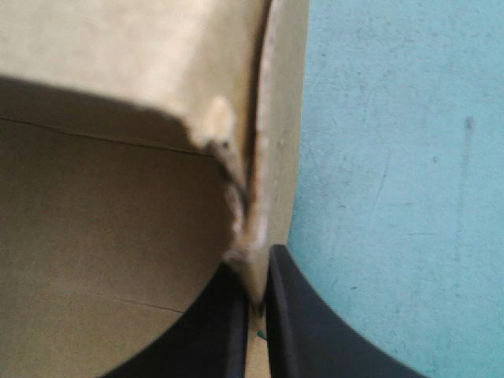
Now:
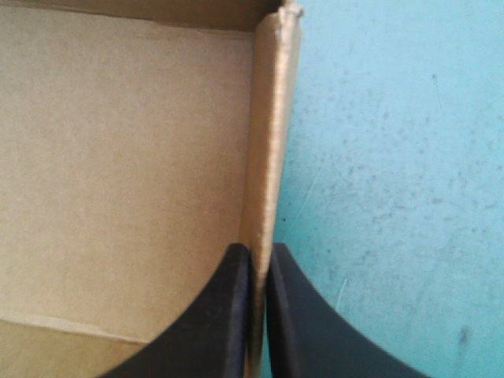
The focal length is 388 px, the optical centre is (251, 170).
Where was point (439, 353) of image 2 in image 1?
[451, 136]
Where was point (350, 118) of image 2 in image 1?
out of view
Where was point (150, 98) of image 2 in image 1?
out of view
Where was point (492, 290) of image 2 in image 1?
[483, 89]
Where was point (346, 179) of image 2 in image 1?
[365, 25]
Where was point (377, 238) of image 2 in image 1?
[393, 61]
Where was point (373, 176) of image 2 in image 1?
[385, 22]
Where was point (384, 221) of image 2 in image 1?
[396, 49]
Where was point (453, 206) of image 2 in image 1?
[444, 36]
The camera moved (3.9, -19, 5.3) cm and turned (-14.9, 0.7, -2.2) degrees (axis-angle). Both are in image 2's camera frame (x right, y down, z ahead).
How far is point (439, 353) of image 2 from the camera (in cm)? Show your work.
In image 1: (451, 136)
Lens distortion: small
With the camera's turn undone = (451, 136) rotated by (14.9, -0.7, 2.2) degrees = (459, 38)
Parallax in y = 38 - 353 = -315 px
Pixels from centre = 38 - 170 = -132 px
Depth = (focal length × move down - pixels from centre × move ahead) / parallax = (388 × (-19) - (-132) × 5.3) / (-315) = (-7372 - (-699.6)) / (-315) = -6672.4 / (-315) = 21.2 cm
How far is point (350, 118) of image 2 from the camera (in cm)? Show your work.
In image 1: out of view, so can't triangulate
Estimated depth ≈ 21.4 cm
